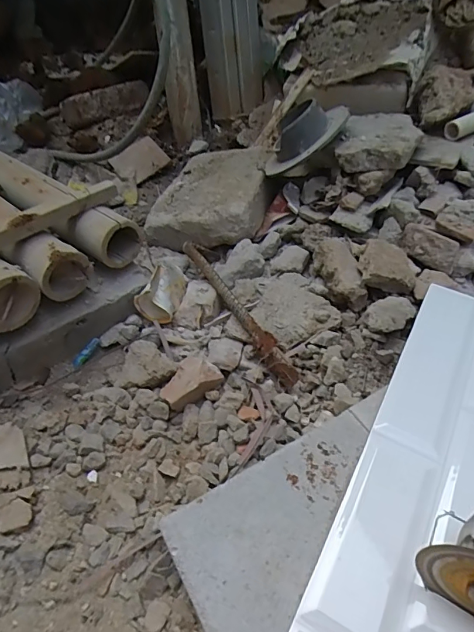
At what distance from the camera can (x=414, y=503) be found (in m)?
0.40

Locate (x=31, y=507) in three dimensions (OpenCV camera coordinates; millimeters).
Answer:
(-223, 207, 469)

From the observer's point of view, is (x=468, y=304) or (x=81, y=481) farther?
(x=468, y=304)

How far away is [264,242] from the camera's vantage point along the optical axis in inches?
28.79

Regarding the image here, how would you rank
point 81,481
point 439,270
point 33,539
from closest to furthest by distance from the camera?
point 33,539, point 81,481, point 439,270

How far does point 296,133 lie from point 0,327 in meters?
0.52

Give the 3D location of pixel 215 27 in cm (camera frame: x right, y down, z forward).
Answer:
(-4.7, -62.1, 93.1)

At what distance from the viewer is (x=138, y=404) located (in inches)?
22.30

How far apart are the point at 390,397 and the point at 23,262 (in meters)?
0.48

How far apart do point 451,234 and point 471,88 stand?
359mm

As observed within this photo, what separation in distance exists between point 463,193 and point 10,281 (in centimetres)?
67.8

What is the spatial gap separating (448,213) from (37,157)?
0.84 m

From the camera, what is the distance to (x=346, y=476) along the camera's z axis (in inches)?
16.55

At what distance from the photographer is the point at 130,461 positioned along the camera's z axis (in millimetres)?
523

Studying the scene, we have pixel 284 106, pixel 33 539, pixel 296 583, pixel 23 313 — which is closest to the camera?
pixel 296 583

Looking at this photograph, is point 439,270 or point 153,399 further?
point 439,270

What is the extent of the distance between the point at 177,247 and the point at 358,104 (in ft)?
1.56

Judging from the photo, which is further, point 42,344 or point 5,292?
point 42,344

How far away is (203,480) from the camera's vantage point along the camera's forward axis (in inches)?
18.72

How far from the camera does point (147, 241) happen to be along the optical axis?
0.78 m

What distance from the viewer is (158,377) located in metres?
0.58

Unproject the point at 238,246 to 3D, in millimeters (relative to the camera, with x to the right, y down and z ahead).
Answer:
(2, -115, 710)

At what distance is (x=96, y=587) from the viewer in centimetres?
42.1
